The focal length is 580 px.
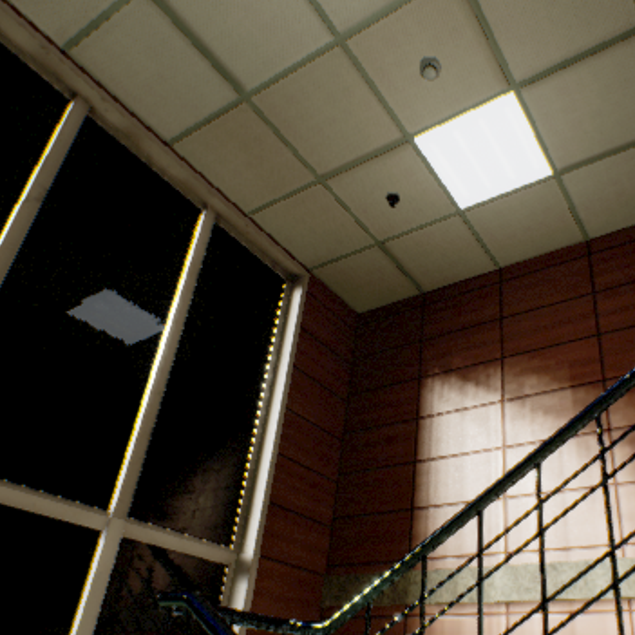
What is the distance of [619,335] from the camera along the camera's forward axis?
16.6ft

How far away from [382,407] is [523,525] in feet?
7.30

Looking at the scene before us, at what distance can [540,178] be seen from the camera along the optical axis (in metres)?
5.34

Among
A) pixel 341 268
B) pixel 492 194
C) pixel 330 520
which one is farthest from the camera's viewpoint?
pixel 341 268

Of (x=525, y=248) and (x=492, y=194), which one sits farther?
(x=525, y=248)

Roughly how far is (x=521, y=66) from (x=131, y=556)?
15.8ft

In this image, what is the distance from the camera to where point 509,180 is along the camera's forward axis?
5427mm

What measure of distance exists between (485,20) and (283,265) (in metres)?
3.35

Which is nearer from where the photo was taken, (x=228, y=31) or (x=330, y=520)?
(x=228, y=31)

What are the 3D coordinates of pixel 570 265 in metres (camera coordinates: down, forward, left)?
(-0.55, 5.85, -2.69)

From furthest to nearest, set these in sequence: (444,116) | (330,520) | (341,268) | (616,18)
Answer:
(341,268)
(330,520)
(444,116)
(616,18)

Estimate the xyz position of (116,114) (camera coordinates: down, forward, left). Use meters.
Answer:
(-1.68, 5.53, 1.64)

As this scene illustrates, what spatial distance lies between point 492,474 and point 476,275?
2.47 m

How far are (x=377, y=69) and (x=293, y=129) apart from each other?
965 mm

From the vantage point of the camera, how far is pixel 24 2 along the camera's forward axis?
16.4 feet

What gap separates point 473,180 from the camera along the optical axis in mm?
5510

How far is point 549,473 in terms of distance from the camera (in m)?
4.80

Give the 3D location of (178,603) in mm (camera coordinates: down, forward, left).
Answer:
(1003, 2031, 473)

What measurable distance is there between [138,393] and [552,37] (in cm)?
425

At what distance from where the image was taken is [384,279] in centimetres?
694

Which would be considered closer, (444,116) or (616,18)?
(616,18)

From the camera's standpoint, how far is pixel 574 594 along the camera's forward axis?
4.11m

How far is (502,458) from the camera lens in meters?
5.18
